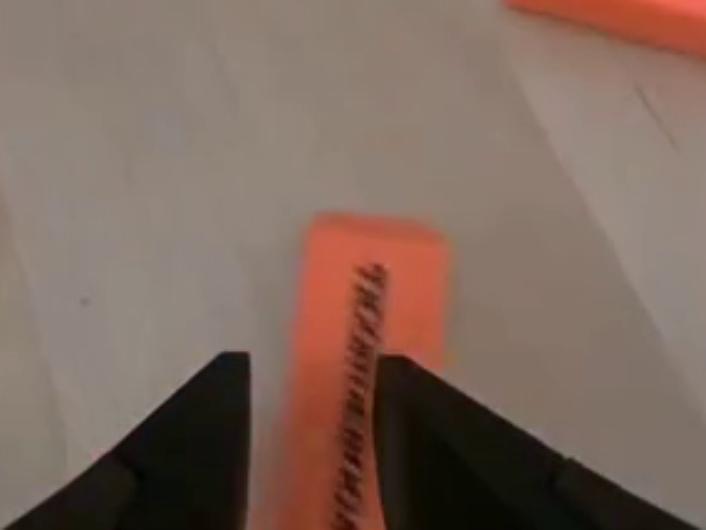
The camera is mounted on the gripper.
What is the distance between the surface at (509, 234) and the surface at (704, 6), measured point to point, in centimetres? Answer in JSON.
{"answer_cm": 5.2}
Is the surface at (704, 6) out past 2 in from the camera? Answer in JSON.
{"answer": true}
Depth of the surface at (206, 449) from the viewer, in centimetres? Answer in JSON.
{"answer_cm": 7.4}
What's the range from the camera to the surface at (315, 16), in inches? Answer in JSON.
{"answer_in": 6.1}
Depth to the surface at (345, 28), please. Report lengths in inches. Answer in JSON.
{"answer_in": 6.0}
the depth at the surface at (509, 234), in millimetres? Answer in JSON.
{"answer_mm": 140}
